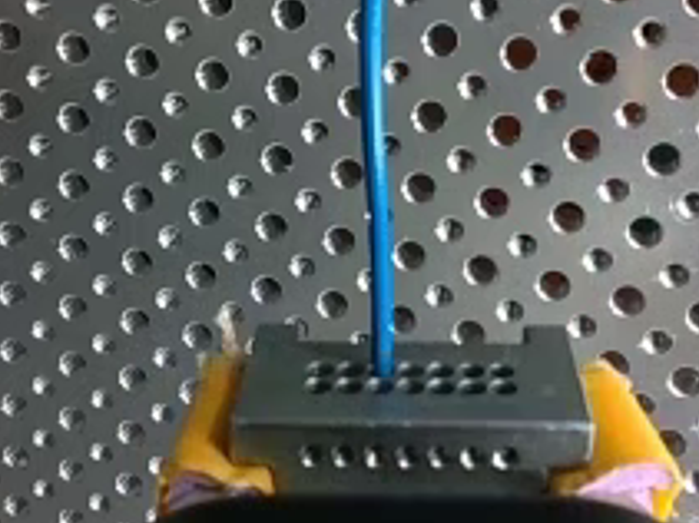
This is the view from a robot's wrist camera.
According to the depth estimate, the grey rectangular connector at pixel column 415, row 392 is 4.7 inches from the camera.
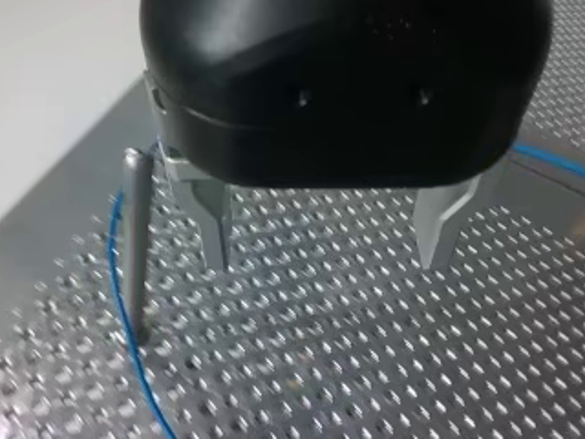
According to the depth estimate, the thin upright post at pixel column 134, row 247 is 10.1 inches from the camera.
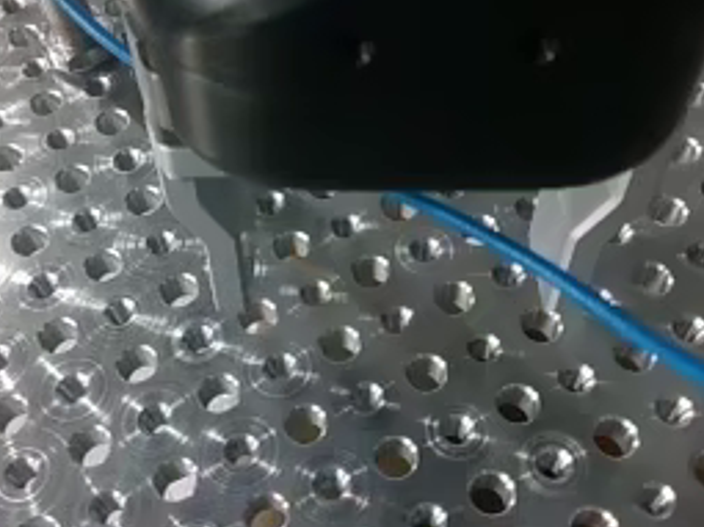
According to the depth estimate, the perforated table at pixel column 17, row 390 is 7.2 inches from the camera.
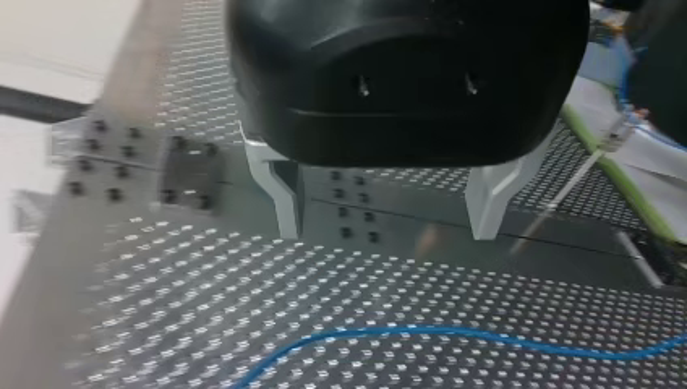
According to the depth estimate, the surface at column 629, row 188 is 33.1 inches from the camera.
